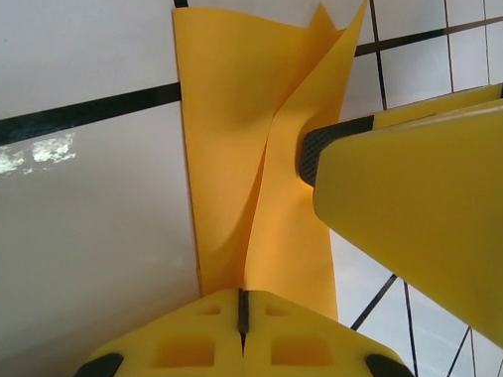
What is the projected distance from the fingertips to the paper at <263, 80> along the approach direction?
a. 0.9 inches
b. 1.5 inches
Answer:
b.
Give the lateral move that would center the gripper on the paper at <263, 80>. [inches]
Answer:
right: 0.2 inches
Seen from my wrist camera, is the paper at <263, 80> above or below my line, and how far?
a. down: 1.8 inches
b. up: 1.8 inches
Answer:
b.
